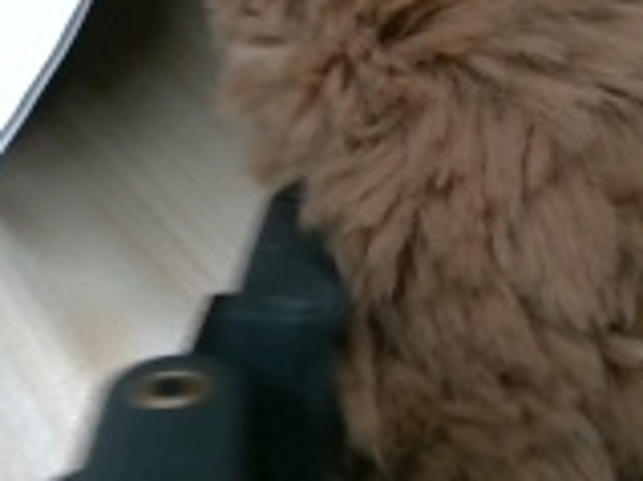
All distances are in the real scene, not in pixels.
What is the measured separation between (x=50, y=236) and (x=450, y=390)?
102 mm

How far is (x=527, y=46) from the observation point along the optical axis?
7.8 centimetres

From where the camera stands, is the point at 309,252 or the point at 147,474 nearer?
the point at 147,474

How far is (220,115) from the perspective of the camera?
16.1cm

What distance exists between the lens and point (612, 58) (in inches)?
3.01

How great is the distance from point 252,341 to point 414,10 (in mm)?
34

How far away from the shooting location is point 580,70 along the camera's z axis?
3.03 inches

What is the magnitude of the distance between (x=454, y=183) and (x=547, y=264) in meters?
0.01

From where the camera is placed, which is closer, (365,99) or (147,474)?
(147,474)

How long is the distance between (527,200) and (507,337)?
12 millimetres

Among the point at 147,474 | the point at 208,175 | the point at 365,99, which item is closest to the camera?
the point at 147,474

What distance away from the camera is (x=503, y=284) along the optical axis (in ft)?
0.24

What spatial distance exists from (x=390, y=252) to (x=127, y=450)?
1.08 inches

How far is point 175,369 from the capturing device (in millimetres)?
73

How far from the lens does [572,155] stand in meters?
0.07

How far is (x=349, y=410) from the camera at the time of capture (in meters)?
0.08

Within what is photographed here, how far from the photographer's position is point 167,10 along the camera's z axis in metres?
0.17

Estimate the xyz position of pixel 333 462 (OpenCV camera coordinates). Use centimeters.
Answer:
(0.1, 1.9, 7.5)

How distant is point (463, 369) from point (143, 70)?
0.370 ft

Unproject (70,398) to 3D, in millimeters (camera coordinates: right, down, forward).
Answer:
(-39, 25, 145)

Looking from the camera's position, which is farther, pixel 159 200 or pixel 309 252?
pixel 159 200

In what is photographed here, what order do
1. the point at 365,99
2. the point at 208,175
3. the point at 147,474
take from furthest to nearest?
the point at 208,175, the point at 365,99, the point at 147,474

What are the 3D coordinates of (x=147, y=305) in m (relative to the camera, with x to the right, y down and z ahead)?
(-0.028, 0.010, 0.149)
